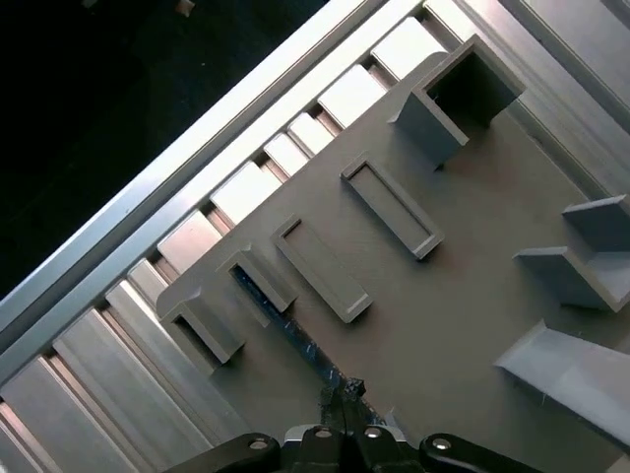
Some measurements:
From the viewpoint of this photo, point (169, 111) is 97.9 cm away.
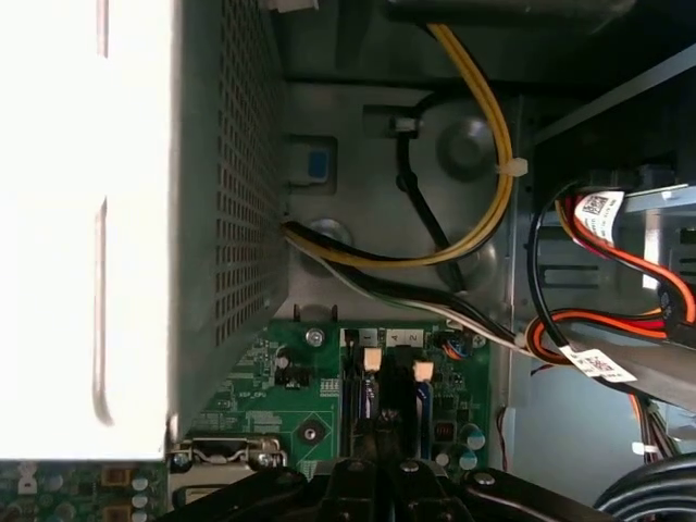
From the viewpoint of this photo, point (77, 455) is 4.6 cm away.
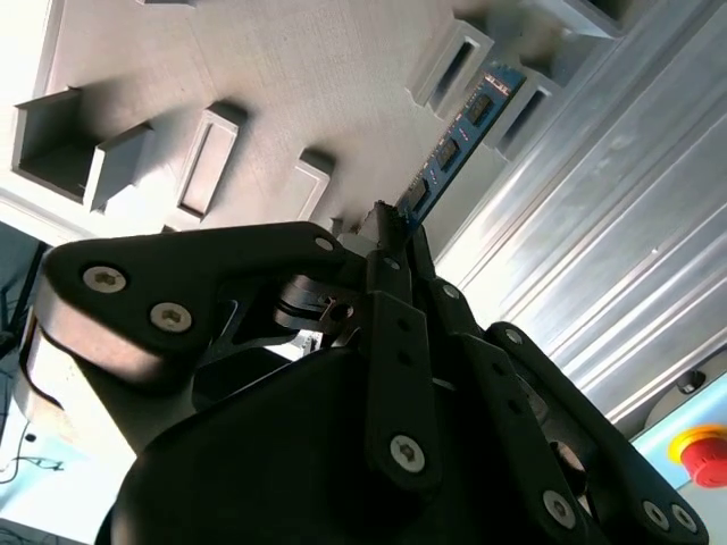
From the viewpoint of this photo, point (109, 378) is 7.3 cm away.
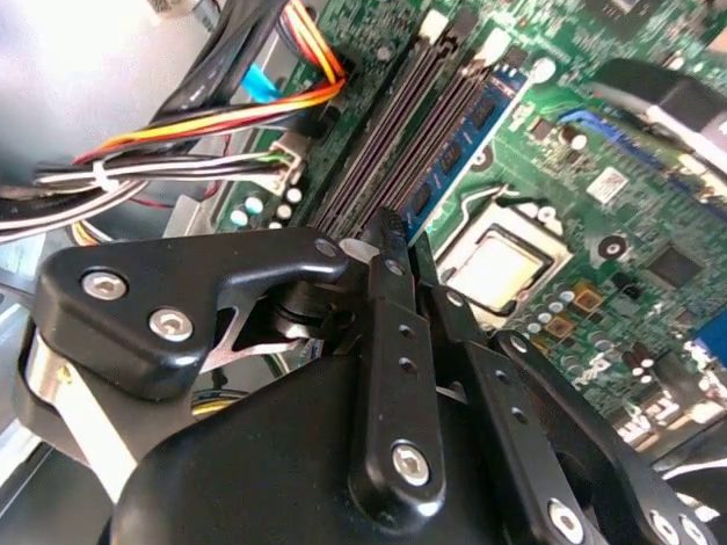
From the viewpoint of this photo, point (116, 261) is 7.9 cm away.
